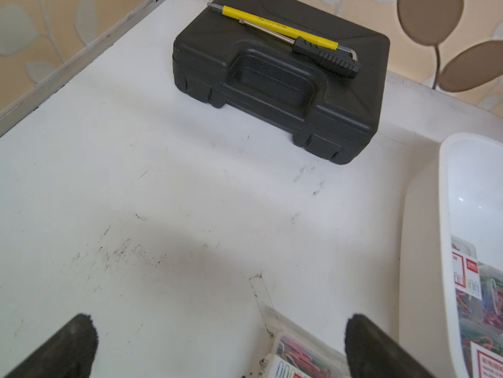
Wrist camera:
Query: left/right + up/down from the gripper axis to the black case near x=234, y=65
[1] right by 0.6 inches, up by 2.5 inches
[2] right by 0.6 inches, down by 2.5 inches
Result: [1] right by 0.6 inches, up by 2.5 inches
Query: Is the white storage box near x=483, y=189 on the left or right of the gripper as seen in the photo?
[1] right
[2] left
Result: [1] right
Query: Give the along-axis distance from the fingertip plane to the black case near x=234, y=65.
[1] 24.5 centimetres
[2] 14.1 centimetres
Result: [1] 24.5 centimetres
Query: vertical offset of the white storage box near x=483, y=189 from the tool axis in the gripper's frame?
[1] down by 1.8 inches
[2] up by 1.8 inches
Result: [1] down by 1.8 inches
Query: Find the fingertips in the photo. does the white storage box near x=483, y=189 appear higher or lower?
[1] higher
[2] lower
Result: [1] higher
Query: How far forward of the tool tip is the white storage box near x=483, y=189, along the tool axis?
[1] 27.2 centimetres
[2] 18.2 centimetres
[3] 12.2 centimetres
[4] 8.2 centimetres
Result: [2] 18.2 centimetres
